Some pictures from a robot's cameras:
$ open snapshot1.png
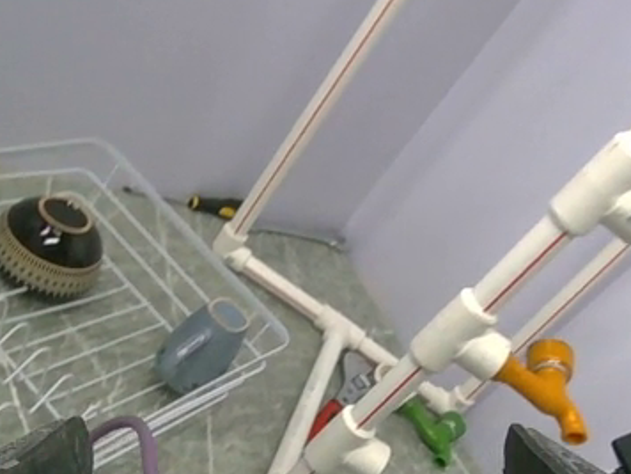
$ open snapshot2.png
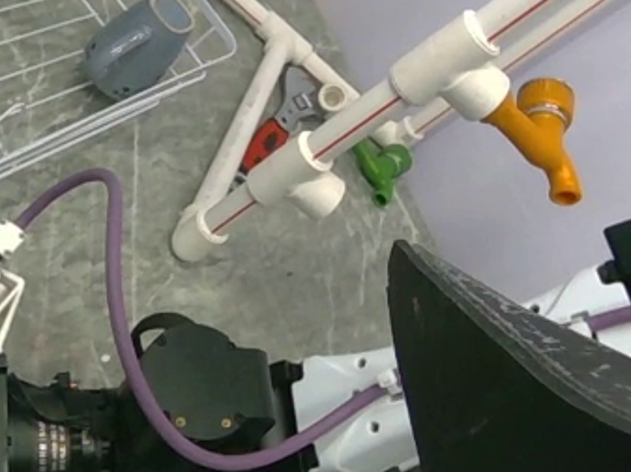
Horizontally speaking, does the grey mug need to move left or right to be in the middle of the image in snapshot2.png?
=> right
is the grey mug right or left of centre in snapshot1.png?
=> left
